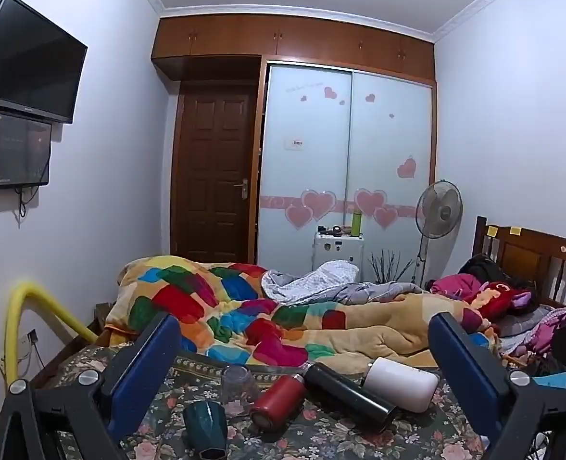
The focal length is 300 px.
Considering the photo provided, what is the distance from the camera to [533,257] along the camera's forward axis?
1117mm

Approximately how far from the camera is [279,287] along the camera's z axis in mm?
1273

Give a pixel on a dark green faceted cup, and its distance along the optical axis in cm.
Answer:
(207, 430), 36.6 cm

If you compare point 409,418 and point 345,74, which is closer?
point 409,418

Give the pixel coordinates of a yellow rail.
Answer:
[27,290]

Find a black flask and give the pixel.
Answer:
[349,392]

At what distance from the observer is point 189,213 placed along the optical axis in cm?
302.9

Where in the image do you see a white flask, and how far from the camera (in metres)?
[400,384], 0.459 metres

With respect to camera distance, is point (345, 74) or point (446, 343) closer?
point (446, 343)

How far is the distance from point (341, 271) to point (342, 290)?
0.211m

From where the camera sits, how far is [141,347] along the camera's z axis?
0.295 ft

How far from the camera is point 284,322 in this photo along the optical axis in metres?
1.009

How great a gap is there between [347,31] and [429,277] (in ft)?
7.599

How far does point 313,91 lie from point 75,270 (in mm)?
2206

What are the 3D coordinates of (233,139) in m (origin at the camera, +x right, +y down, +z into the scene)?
(-0.512, -0.924, 2.924)

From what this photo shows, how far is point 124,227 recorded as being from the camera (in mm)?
2164

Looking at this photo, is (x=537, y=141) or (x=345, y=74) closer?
(x=537, y=141)

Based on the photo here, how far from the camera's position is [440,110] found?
2213mm

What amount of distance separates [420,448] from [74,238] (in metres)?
1.857

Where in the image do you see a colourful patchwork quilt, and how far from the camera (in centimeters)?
(256, 310), 106.0 centimeters

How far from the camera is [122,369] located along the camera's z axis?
0.078 metres

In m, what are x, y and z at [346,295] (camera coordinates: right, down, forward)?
(0.237, 0.246, 1.080)

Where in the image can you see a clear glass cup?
[237,384]
